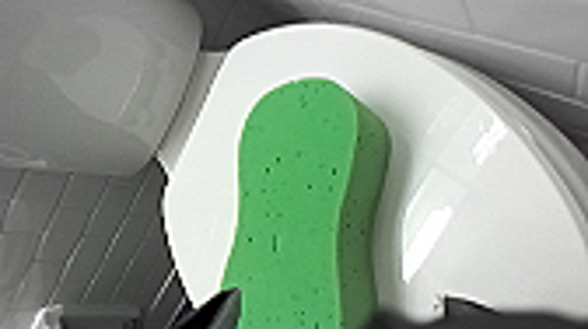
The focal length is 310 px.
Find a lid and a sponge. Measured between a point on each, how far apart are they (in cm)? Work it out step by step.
Lid: pixel (456, 176), depth ≈ 21.9 cm
Sponge: pixel (302, 211), depth ≈ 22.3 cm
Offset in the image plane ≈ 11.3 cm
Depth offset = 22.3 − 21.9 = 0.4 cm
Straight-line distance = √(offset in the image plane² + depth offset²) = √(11.3² + 0.4²) = 11.3 cm
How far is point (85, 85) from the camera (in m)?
0.44
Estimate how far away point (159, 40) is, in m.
0.47
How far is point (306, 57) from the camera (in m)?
0.33
